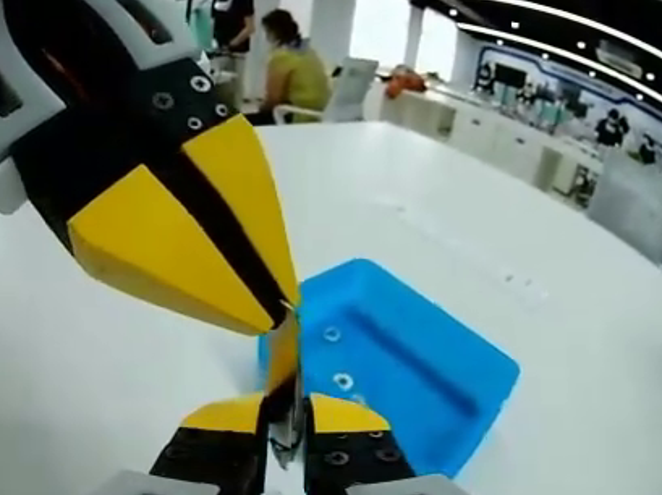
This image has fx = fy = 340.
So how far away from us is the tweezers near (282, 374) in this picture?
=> Around 86 millimetres
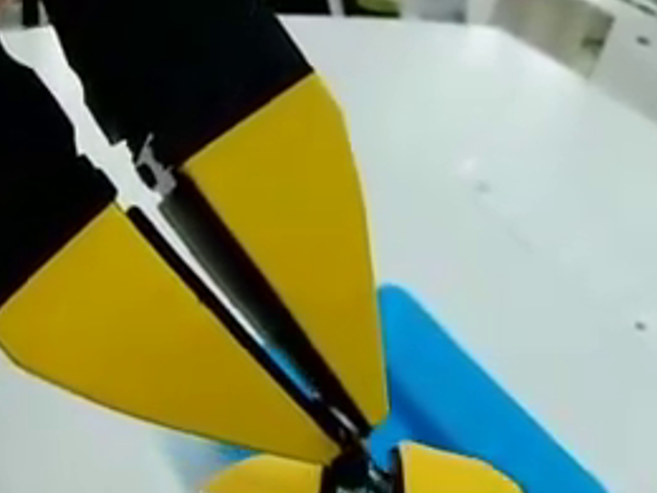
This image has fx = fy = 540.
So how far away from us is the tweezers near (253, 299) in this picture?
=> Around 68 millimetres
